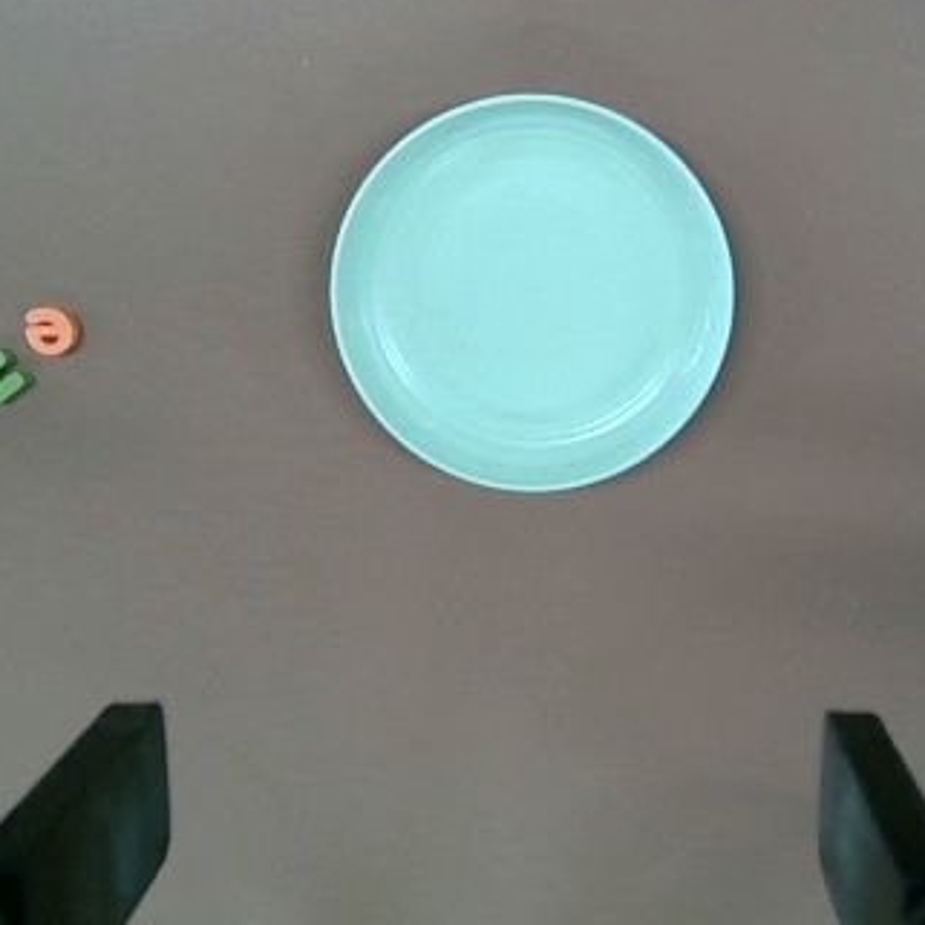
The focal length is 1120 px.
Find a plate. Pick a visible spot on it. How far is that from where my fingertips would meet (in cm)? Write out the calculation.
Where the fingertips would meet: at (504, 736), depth ≈ 16.4 cm
Plate: at (534, 295), depth ≈ 57.0 cm
Forward = object depth − fingertip depth = 57.0 − 16.4 = 40.6 cm
Right of the fingertips ≈ -1.1 cm
Down from the fingertips ≈ -7.7 cm
Total distance = √(forward² + right² + down²) = √(40.6² + (-1.1)² + (-7.7)²) = 41.3 cm
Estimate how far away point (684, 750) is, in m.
0.623
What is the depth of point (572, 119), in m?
0.542
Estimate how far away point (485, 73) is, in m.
0.552
